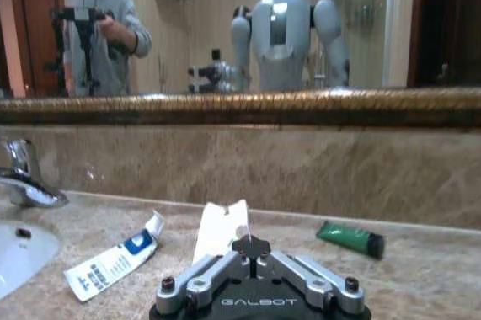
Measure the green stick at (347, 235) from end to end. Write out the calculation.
Real span ≈ 9.7 cm
Endpoints: (322, 226), (384, 249)
Span in the image = √((384 − 322)² + (249 − 226)²) = 66 px
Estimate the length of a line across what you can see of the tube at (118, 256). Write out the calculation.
Real span ≈ 4.3 cm
Endpoints: (112, 247), (129, 273)
Span in the image = √((129 − 112)² + (273 − 247)²) = 31 px
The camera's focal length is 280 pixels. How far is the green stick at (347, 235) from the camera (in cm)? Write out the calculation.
Distance from the camera = focal length × real span ÷ span in the image = 280 × 9.7 ÷ 66 = 41.2 cm
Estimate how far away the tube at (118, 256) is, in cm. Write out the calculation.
Distance from the camera = focal length × real span ÷ span in the image = 280 × 4.3 ÷ 31 = 38.8 cm
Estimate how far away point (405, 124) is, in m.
0.460
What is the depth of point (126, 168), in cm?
63.1
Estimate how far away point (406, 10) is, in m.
1.595
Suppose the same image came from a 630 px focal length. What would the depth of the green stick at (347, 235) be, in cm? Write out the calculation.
Distance from the camera = focal length × real span ÷ span in the image = 630 × 9.7 ÷ 66 = 92.6 cm
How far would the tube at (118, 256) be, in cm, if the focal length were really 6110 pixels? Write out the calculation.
Distance from the camera = focal length × real span ÷ span in the image = 6110 × 4.3 ÷ 31 = 847.5 cm
